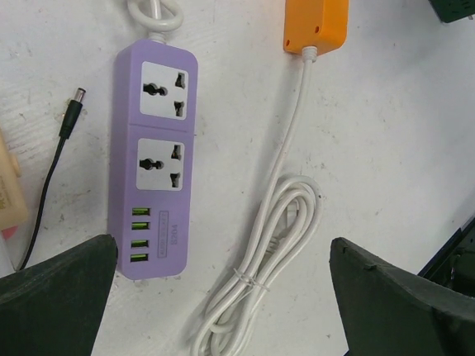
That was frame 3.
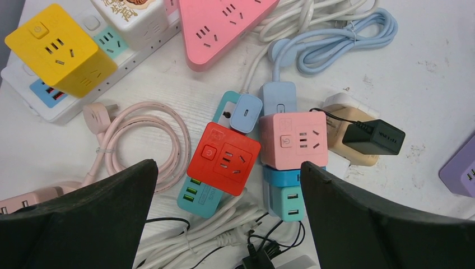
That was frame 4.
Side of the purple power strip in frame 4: right.
